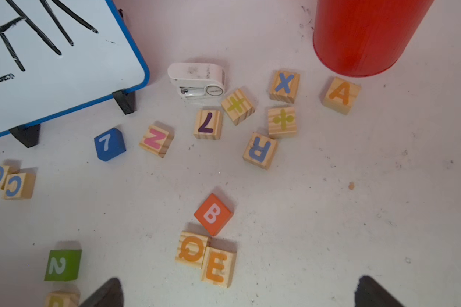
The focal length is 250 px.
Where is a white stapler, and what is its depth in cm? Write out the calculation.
Pixel: (198, 79)
Edge pixels: (171, 80), (224, 80)
Size in the image = 224 − 171 = 53 px
True size ≈ 6.3 cm
Distance = focal length × true size / size in the image = 250 × 6.3 / 53 = 29.7 cm
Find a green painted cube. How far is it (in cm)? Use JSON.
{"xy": [63, 260], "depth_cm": 27.6}
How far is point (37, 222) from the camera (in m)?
0.315
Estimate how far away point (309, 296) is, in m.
0.236
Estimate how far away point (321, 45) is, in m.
0.290
